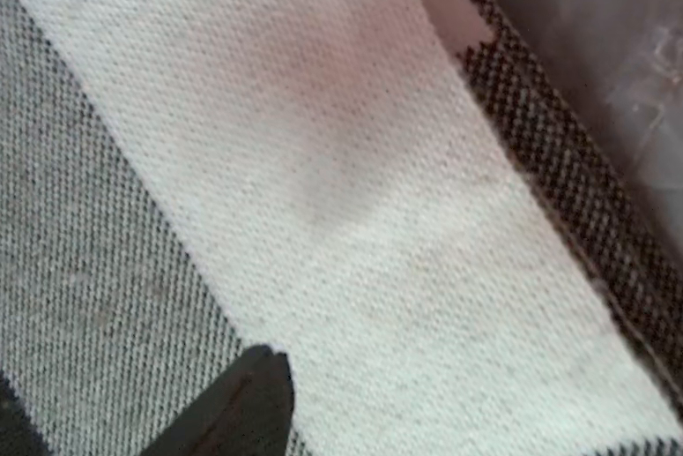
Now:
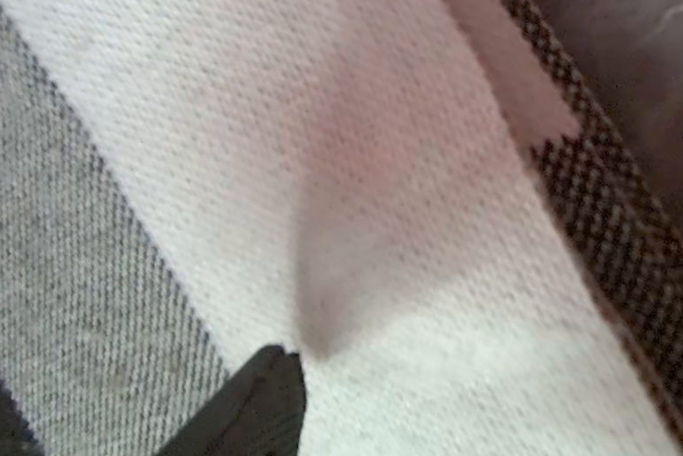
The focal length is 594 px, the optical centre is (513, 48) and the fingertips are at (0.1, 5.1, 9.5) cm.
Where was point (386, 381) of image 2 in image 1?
[347, 263]
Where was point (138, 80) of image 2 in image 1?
[126, 31]
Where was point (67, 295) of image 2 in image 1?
[53, 243]
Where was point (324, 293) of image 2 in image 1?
[292, 193]
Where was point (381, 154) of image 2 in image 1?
[336, 65]
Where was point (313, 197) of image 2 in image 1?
[281, 109]
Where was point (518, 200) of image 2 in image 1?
[446, 84]
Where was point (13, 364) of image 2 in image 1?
out of view
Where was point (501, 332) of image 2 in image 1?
[438, 196]
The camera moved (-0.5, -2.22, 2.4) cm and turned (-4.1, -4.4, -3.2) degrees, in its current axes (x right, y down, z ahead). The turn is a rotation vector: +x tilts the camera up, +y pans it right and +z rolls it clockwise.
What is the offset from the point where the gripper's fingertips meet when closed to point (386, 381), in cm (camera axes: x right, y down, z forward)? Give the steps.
In image 1: (347, 263)
Lens distortion: small
With the camera's turn undone = (347, 263) rotated by (4.1, 4.4, 3.2) degrees = (388, 205)
Disparity in y = 205 - 381 = -176 px
Pixels from centre = 205 - 48 = 157 px
Depth = (focal length * move down - pixels from centre * move ahead) / disparity = (594 * (-2.22) - 157 * 2.4) / (-176) = (-1318.68 - 376.8) / (-176) = -1695.48 / (-176) = 9.6 cm
Right of the camera ≈ -2.1 cm
Down from the camera ≈ 5.1 cm
From the fingertips = (right, down, depth) - fingertips = (-2.1, 5.1, 9.6) - (0.1, 5.1, 9.5) = (-2.2, 0.0, 0.1) cm
Between the fingers? maybe
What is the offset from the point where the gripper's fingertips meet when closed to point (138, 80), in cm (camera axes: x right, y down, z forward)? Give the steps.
In image 1: (126, 31)
Lens distortion: small
With the camera's turn undone = (126, 31) rotated by (4.1, 4.4, 3.2) degrees = (189, -30)
Disparity in y = -30 - 80 = -110 px
Pixels from centre = -30 - 48 = -78 px
Depth = (focal length * move down - pixels from centre * move ahead) / disparity = (594 * (-2.22) - (-78) * 2.4) / (-110) = (-1318.68 - (-187.2)) / (-110) = -1131.48 / (-110) = 10.3 cm
Right of the camera = (x - centre x) * depth / focal length = (138 - 513) * 10.3 / 594 = -6.5 cm
Down from the camera = (y - centre y) * depth / focal length = (80 - 48) * 10.3 / 594 = 0.6 cm
From the fingertips = (right, down, depth) - fingertips = (-6.5, 0.6, 10.3) - (0.1, 5.1, 9.5) = (-6.6, -4.5, 0.8) cm
Between the fingers? no
